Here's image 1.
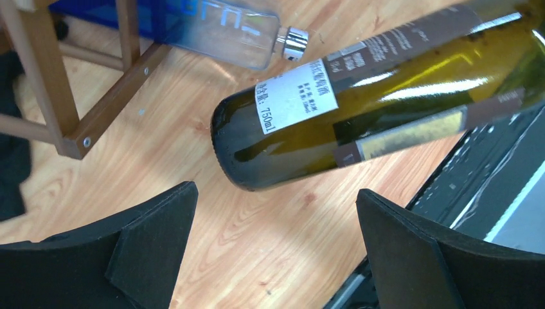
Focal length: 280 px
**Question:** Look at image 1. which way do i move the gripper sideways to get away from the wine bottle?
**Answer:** Left

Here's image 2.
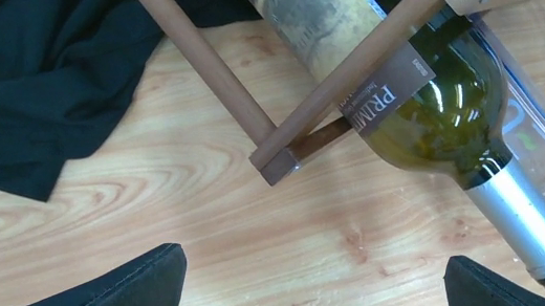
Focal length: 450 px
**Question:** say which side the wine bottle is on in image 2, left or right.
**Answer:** Right

